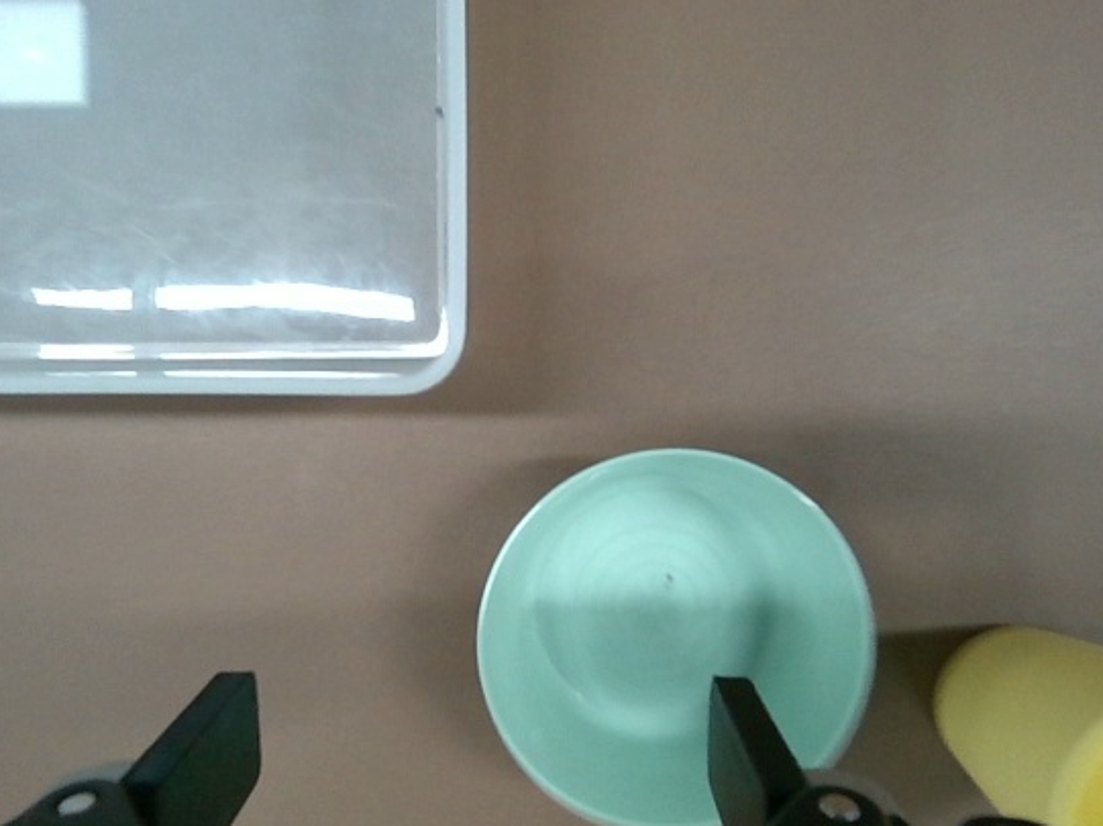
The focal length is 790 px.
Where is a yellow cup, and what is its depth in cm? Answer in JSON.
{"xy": [1059, 723], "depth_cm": 22.3}
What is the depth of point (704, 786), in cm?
26.2
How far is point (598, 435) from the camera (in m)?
0.279
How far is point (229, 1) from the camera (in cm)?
27.1
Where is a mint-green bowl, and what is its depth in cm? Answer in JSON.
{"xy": [673, 570], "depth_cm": 28.3}
